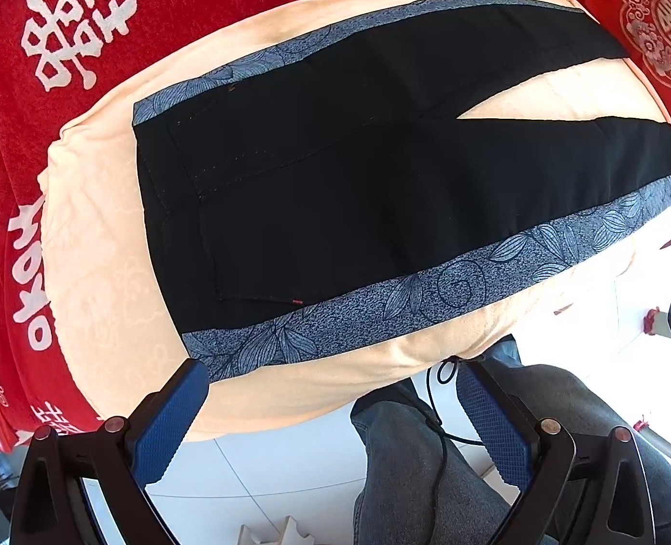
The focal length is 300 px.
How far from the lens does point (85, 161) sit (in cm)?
32.0

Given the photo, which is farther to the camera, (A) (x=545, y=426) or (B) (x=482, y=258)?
(B) (x=482, y=258)

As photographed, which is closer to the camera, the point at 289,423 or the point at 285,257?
the point at 285,257

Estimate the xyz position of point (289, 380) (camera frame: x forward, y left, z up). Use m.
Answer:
(0.318, 0.051, -0.121)

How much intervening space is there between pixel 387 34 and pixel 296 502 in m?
1.268

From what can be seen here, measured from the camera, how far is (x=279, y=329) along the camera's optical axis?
0.936ft

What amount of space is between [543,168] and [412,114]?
0.502 feet

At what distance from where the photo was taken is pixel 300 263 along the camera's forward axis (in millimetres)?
284

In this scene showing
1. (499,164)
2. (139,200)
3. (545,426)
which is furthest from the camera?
(139,200)

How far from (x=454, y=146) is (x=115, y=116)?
0.471 metres

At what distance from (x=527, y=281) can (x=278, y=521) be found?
1179 mm

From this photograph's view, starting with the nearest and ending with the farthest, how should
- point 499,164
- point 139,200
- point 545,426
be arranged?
point 545,426, point 499,164, point 139,200

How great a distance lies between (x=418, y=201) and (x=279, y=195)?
13.4 cm

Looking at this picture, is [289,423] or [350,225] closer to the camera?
[350,225]

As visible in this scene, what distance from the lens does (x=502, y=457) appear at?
70 mm

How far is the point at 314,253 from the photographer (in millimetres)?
283

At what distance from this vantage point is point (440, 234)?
10.62 inches

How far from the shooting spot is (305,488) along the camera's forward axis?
82.5cm

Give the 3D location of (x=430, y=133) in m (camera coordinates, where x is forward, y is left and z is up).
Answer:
(0.244, -0.088, 0.128)

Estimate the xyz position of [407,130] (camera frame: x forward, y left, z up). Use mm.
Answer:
(251, -68, 133)

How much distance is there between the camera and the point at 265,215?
0.283 meters

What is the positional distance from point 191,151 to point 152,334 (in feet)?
0.725

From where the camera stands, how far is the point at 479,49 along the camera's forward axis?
26.8cm
